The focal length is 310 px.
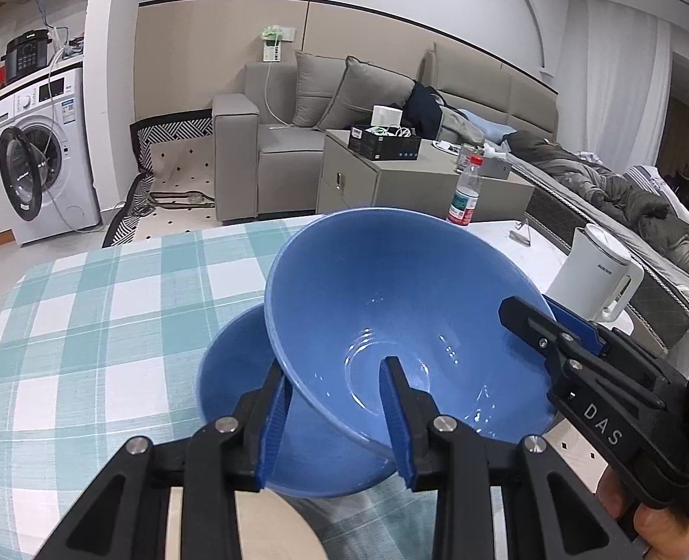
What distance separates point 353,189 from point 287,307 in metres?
0.798

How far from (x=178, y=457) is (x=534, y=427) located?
0.150 m

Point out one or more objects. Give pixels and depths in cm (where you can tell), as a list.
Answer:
- teal checked tablecloth (114, 304): 33.3 cm
- large blue bowl (389, 294): 21.4 cm
- beige plate (284, 544): 16.1 cm
- white kettle (594, 274): 47.7 cm
- water bottle (464, 194)

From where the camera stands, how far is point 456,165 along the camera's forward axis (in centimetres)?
89.0

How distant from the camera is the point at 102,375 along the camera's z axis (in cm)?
25.3

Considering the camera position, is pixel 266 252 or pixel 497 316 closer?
pixel 497 316

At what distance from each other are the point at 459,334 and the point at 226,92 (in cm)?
194.5

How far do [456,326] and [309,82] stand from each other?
5.492ft

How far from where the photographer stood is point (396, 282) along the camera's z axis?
0.704ft

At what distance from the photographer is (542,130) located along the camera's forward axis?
94.98 inches

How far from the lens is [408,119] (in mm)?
1435

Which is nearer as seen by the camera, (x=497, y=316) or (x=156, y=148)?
(x=497, y=316)

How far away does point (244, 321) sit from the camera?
0.786 ft

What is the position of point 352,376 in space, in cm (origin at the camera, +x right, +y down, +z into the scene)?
(0.5, 5.8, 17.8)

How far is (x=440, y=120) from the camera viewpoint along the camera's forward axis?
4.542 ft

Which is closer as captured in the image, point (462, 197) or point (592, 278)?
point (592, 278)

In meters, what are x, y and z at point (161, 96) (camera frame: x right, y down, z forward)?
(-1.094, -1.122, 1.364)

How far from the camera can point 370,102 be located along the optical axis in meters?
1.361
